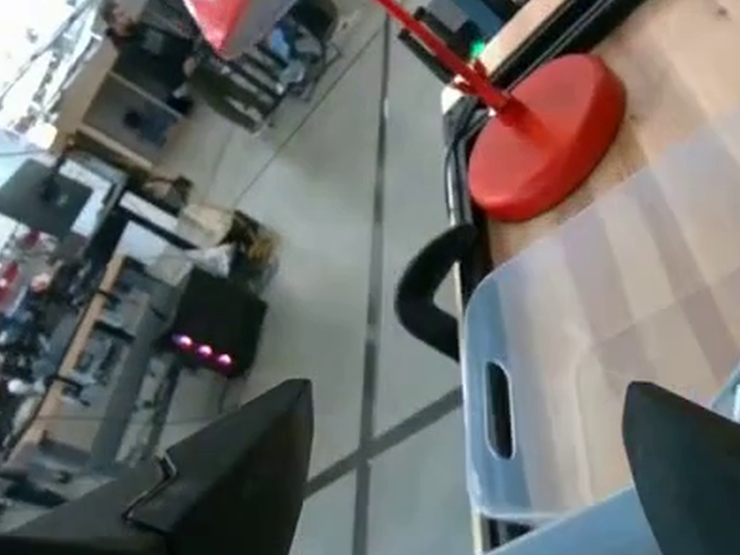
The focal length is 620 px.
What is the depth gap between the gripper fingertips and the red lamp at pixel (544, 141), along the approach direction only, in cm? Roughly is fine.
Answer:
40 centimetres
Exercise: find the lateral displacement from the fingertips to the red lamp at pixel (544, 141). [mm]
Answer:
Right 78 millimetres
